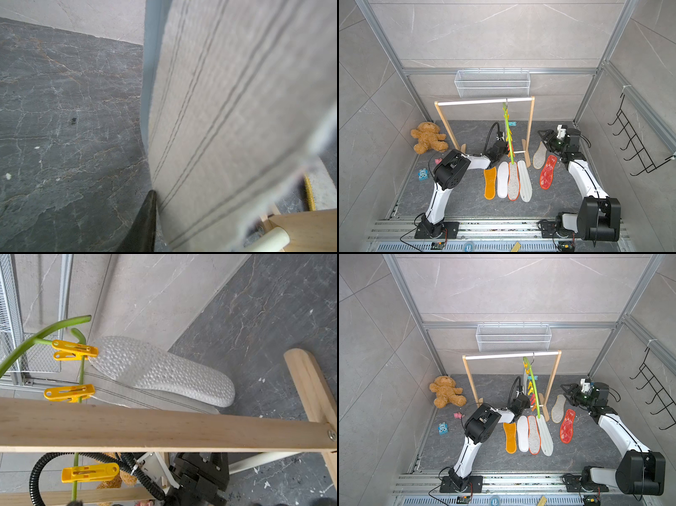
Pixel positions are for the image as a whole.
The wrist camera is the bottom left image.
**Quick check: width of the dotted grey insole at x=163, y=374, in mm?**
51mm.

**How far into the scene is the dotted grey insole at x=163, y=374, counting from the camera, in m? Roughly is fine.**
0.31m.

